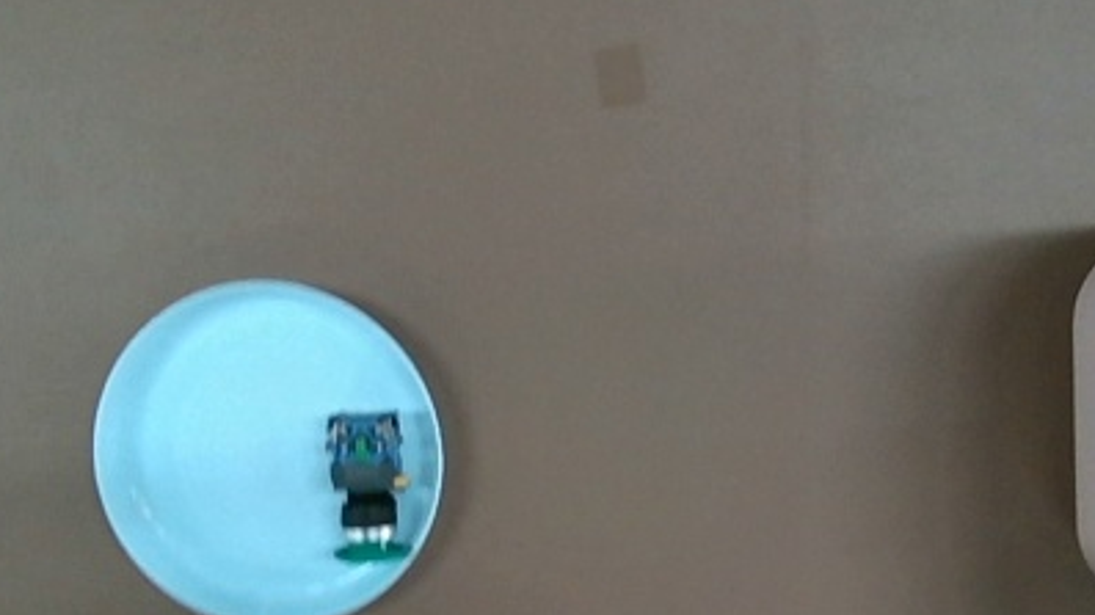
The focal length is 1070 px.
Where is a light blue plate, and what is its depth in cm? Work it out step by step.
Pixel: (208, 448)
Endpoints: (95, 455), (442, 455)
Size in pixels = 442 - 95 = 347 px
Actual size ≈ 18.5 cm
Distance = focal length × actual size / size in pixels = 1070 × 18.5 / 347 = 57.0 cm
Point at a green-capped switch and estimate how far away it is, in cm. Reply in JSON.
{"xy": [370, 484], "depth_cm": 55.2}
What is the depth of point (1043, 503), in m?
0.578
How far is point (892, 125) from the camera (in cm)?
55.1
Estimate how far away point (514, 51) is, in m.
0.548
